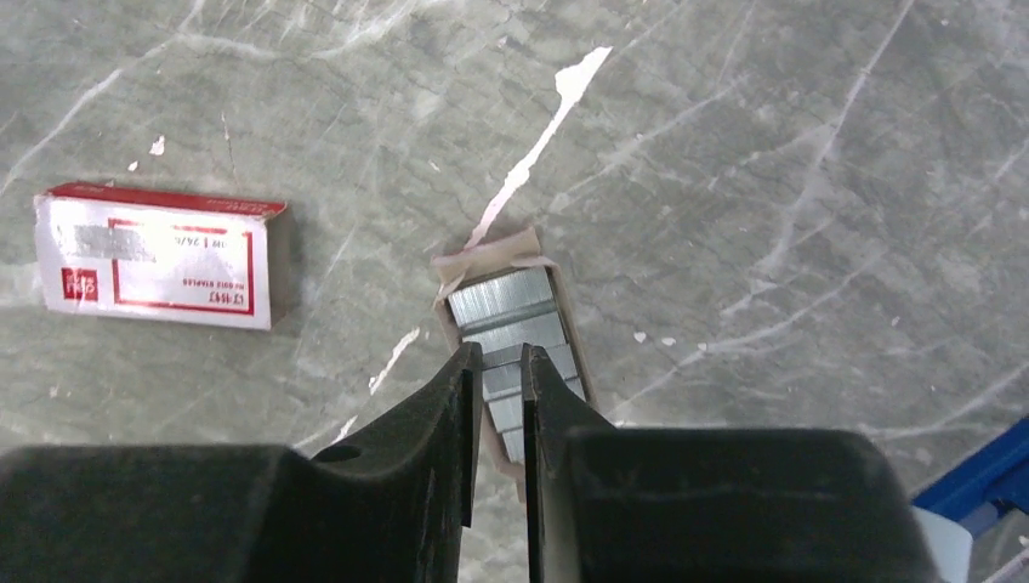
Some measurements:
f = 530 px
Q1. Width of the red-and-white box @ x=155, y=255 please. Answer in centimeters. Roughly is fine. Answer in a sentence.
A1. Measured across, the red-and-white box @ x=155, y=255 comes to 4 centimeters.

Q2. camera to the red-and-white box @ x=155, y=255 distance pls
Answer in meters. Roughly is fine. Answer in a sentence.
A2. The red-and-white box @ x=155, y=255 has a depth from the camera of 0.16 meters.

